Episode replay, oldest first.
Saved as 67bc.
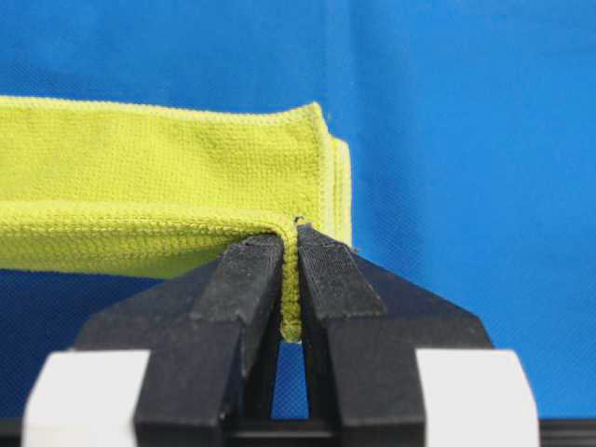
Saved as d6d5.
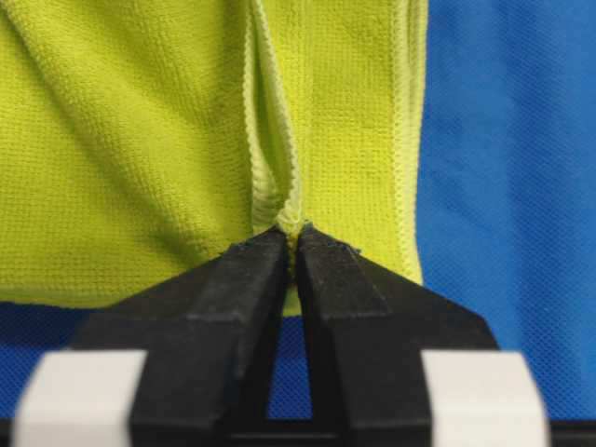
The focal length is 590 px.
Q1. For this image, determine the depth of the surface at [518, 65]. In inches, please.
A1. approx. 6.8 in

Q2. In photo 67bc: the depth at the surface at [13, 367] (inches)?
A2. approx. 3.5 in

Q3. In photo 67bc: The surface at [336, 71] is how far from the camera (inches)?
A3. approx. 7.9 in

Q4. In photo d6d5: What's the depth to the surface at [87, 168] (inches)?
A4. approx. 6.3 in

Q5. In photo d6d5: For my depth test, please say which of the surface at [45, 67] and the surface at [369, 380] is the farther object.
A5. the surface at [45, 67]

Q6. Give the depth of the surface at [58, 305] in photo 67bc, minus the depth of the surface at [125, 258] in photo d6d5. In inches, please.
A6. -2.0 in

